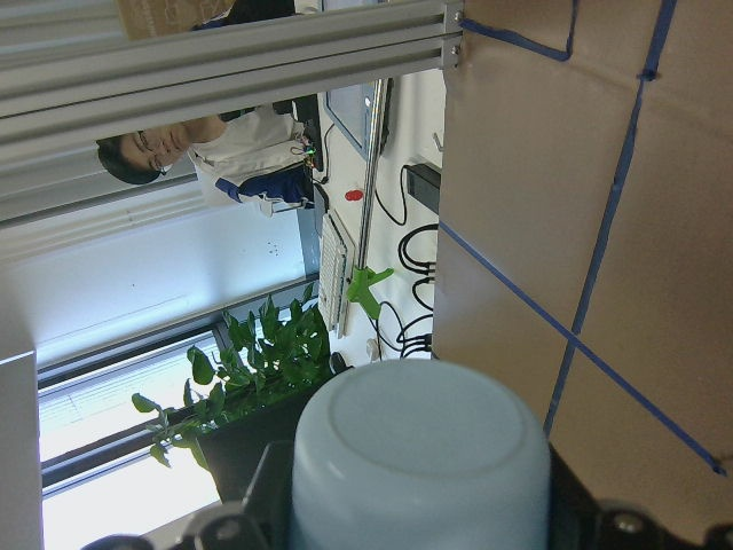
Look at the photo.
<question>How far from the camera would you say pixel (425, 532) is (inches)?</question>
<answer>3.9 in</answer>
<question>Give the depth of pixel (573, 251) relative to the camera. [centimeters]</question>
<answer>48.7 cm</answer>
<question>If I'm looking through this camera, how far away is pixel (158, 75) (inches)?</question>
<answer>16.2 in</answer>
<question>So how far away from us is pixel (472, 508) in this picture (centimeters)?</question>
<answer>10.0 cm</answer>
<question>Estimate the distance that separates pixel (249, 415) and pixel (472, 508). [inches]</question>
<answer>35.9 in</answer>
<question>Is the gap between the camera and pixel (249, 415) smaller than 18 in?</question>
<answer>no</answer>
